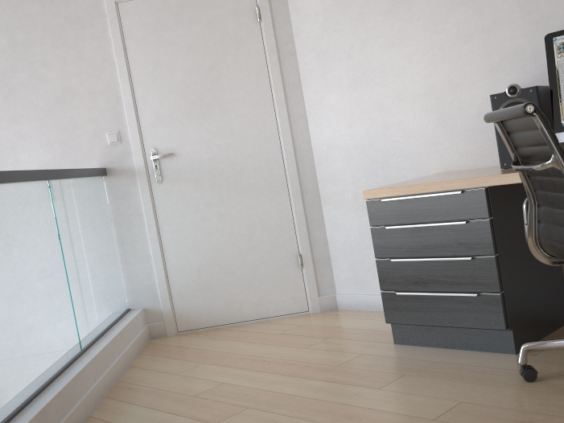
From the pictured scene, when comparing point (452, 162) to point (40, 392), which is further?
point (452, 162)

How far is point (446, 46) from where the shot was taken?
358cm

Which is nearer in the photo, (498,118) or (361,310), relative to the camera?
(498,118)

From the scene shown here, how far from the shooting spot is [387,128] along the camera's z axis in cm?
391

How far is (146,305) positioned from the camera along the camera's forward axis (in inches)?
174

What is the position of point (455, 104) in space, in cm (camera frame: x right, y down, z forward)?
(86, -53, 360)

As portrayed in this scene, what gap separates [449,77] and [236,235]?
1578 millimetres

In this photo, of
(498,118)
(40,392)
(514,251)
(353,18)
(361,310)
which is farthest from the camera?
(361,310)

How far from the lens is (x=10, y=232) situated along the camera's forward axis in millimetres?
2804

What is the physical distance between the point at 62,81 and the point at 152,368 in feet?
6.10

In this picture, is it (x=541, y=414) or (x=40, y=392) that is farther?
(x=40, y=392)

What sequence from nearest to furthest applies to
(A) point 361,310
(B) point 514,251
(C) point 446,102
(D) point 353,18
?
(B) point 514,251, (C) point 446,102, (D) point 353,18, (A) point 361,310

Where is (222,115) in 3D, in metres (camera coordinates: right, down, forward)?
(-0.36, -0.58, 4.32)

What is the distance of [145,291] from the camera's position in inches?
173

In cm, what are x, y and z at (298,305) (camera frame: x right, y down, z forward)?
(10, 58, 440)

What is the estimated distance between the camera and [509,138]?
103 inches

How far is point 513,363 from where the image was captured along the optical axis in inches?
113

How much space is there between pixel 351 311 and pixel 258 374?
1.13 m

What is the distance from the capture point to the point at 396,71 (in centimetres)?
381

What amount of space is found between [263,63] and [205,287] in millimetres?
1409

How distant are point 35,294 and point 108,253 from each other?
47.6 inches

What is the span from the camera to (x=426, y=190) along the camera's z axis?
3.09m

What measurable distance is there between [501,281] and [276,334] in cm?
146
